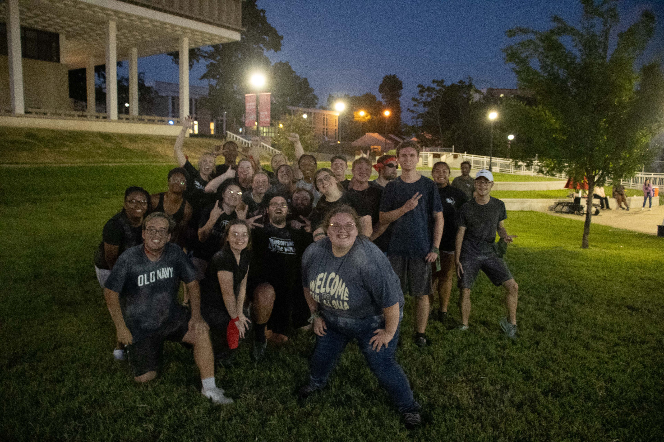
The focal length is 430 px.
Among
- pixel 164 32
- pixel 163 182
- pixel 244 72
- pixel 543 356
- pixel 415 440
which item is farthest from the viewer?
pixel 244 72

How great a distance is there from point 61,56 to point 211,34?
1113cm

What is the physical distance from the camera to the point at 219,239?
4.89 metres

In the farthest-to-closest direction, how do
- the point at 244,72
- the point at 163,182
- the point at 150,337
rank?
the point at 244,72, the point at 163,182, the point at 150,337

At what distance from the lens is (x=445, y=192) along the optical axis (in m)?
5.66

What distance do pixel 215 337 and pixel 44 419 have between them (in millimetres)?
1751

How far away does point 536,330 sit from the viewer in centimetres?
528

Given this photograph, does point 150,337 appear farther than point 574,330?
No

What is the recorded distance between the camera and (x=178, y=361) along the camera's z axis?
4379 millimetres

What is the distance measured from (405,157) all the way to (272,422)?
108 inches

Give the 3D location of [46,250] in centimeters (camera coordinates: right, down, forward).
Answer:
(-610, 62, 912)

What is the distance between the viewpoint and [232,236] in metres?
4.03

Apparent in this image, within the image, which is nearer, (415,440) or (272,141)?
(415,440)

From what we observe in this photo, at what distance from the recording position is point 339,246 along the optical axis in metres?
3.20

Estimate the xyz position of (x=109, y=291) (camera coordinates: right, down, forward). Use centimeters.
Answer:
(-184, 58, 352)

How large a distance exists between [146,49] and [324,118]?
39.4 m

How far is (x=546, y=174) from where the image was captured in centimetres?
1182

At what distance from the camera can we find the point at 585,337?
4.99 metres

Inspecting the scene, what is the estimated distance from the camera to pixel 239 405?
358cm

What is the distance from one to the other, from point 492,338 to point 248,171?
369cm

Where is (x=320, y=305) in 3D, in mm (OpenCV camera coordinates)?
(-97, 715, 3596)

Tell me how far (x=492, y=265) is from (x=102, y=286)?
4.16 meters

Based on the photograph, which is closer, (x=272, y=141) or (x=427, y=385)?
(x=427, y=385)
